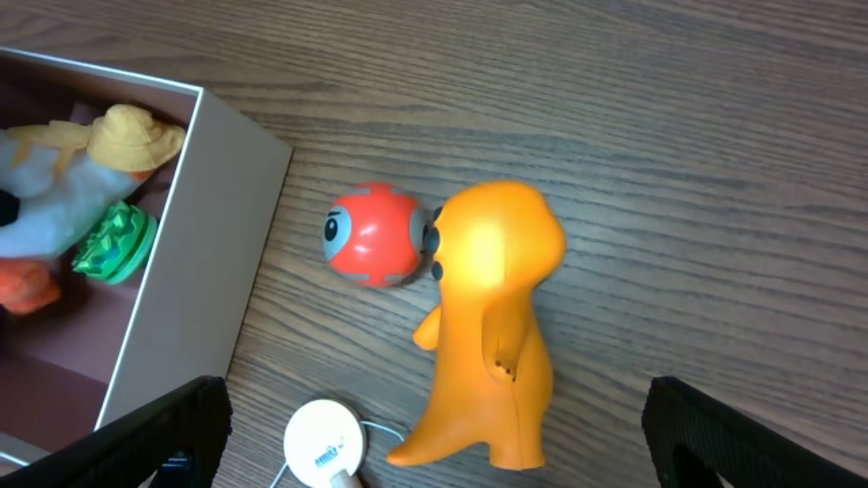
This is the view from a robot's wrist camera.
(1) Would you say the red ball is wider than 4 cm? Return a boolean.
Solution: true
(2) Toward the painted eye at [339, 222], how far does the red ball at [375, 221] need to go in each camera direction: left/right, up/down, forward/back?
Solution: left 1.8 cm, down 0.1 cm, forward 0.2 cm
